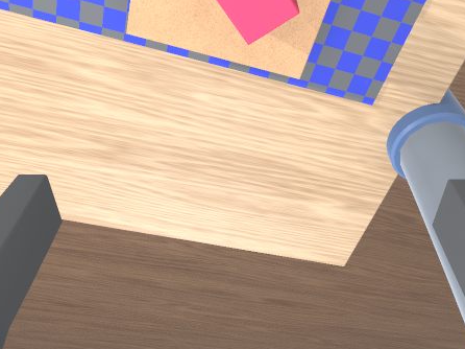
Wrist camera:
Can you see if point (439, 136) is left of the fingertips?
No

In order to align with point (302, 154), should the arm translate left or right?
Right, judging by the image.

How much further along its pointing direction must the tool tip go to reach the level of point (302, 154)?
Roughly 29.7 cm.

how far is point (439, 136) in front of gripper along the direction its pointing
About 25.4 cm.

